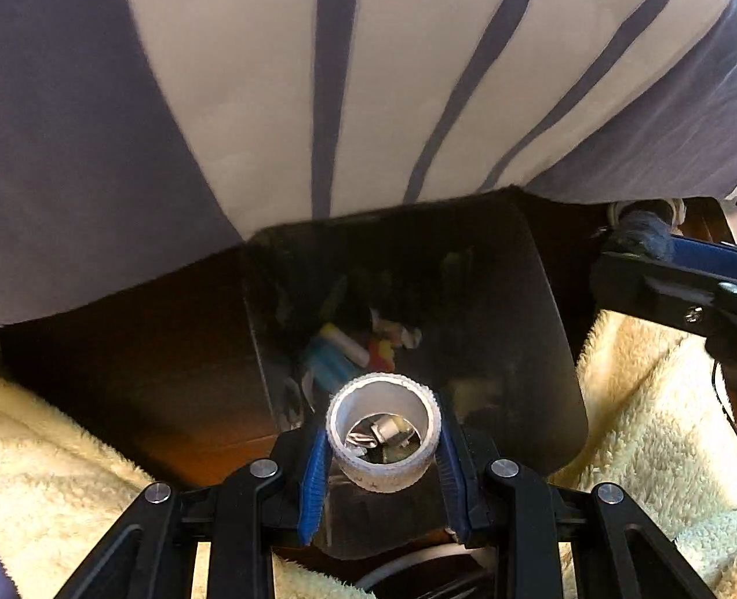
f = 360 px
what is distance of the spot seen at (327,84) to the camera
Approximately 9.6 centimeters
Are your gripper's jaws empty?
No, they are holding something.
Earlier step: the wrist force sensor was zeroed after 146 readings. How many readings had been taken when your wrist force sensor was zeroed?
146 readings
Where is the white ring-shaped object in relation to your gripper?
It is held between the two jaws of my gripper.
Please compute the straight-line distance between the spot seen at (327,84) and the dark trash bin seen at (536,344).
Approximately 19.2 centimeters
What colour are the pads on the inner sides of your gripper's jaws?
The pads are blue.
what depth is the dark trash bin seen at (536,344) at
Approximately 21.1 centimeters
